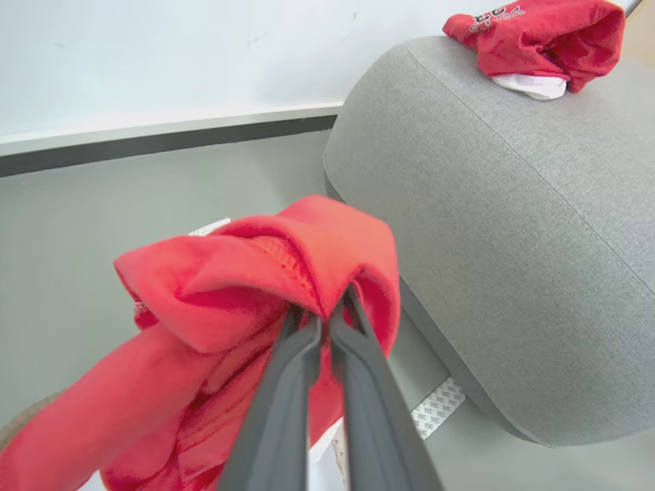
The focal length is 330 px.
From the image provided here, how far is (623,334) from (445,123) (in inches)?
11.10

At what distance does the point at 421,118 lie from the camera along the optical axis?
16.24 inches

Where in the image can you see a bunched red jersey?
(222,294)

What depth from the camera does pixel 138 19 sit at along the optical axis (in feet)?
1.447

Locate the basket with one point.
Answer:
(5,436)

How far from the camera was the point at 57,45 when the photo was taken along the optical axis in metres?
0.410

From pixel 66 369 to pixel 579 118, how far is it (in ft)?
2.223

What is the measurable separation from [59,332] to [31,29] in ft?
1.225

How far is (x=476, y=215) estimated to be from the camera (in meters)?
0.380

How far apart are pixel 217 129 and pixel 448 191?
468 mm

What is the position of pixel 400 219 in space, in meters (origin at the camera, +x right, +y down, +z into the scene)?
(0.100, -0.035, 0.463)

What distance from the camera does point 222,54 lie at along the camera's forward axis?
0.548 meters

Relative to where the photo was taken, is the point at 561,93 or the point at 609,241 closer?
the point at 609,241

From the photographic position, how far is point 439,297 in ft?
1.462

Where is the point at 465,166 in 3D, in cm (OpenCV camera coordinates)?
(15.7, -9.0, 38.4)

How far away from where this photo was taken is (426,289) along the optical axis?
1.518ft

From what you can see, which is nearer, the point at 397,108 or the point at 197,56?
the point at 397,108

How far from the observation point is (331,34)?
63.3 cm
